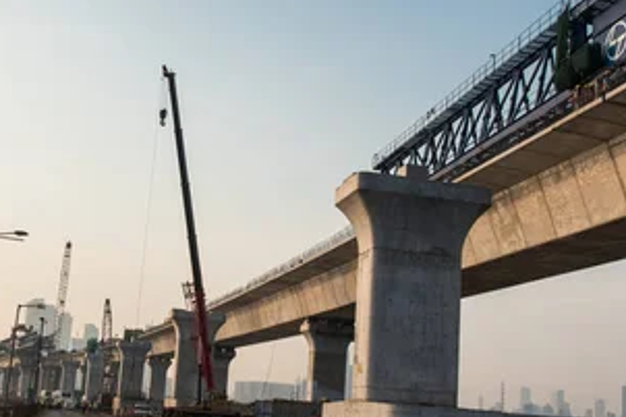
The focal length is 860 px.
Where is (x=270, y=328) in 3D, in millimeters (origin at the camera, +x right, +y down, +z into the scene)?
(-3579, 10031, 70946)

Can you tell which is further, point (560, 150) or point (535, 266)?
point (535, 266)

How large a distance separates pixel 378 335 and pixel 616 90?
366 inches

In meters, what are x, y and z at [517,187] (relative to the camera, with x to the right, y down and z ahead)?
(7.35, -0.72, 31.94)

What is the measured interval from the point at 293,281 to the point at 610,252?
98.5 feet

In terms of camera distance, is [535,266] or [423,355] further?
[535,266]

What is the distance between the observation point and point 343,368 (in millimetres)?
63184

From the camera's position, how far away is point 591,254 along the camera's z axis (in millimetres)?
32989

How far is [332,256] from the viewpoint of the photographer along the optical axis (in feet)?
161

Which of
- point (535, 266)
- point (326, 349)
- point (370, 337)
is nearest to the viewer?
point (370, 337)

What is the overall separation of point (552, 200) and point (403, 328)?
8400 millimetres

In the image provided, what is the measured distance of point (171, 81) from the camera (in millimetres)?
78713

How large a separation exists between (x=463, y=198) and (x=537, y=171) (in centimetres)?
548

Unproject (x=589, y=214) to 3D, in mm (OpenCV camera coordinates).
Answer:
(8783, 229, 28303)

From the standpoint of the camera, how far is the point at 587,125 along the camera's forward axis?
26.4 meters

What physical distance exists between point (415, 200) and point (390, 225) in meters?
1.05

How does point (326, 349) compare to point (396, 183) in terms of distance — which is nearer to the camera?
point (396, 183)

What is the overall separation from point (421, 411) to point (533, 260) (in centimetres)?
1250

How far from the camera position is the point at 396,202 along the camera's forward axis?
998 inches

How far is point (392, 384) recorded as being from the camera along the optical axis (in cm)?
2439

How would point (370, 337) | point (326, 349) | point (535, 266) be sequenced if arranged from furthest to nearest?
point (326, 349) → point (535, 266) → point (370, 337)

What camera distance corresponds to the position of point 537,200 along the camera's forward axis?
101 ft

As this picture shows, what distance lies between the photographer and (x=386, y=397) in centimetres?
2425
